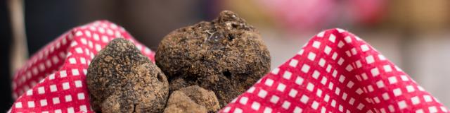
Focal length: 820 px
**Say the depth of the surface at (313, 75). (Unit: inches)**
18.5 in.

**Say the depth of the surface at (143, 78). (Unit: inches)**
18.9 in.

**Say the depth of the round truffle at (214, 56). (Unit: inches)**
19.6 in.

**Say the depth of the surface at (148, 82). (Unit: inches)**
18.8 in.

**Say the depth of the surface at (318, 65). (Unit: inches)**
18.6 in.

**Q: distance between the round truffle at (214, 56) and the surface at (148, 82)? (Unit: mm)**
46 mm.

